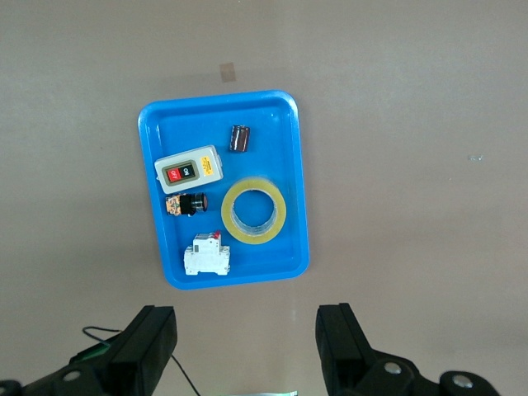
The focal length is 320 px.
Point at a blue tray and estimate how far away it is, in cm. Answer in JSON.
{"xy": [176, 125], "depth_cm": 54.9}
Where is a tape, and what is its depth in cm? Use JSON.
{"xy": [248, 234], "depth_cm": 55.2}
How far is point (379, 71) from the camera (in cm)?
54.8
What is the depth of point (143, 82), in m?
0.532
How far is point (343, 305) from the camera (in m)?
0.158
